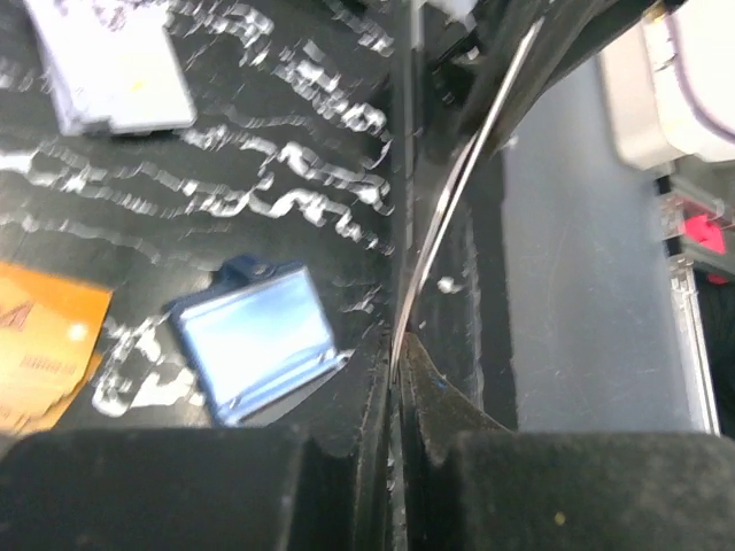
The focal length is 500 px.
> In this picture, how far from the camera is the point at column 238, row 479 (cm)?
approx. 3 centimetres
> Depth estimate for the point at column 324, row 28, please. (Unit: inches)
approx. 18 inches
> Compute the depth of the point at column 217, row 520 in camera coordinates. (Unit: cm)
approx. 3 centimetres
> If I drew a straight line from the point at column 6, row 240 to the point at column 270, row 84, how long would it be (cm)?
approx. 22 centimetres
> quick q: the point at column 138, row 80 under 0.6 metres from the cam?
yes
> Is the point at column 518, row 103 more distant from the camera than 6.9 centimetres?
yes
